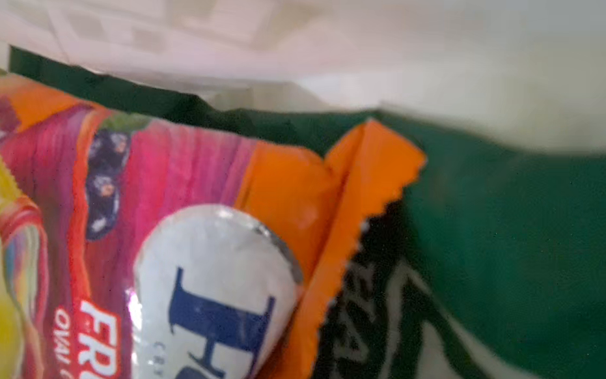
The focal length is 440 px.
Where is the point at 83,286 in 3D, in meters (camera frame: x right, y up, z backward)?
(-0.054, -0.022, -0.099)

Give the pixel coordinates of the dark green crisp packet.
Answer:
(592, 275)

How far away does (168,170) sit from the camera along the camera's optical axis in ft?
0.330

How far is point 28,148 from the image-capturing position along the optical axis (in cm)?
10.3

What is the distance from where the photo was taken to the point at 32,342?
103 millimetres

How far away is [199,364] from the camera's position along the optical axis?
93 mm

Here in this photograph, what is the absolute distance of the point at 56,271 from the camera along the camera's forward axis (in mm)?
100

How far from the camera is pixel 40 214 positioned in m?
0.101

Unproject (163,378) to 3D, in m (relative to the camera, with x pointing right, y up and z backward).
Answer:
(-0.032, -0.040, -0.093)

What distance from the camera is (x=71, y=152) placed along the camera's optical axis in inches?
3.98

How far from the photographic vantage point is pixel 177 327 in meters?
0.093
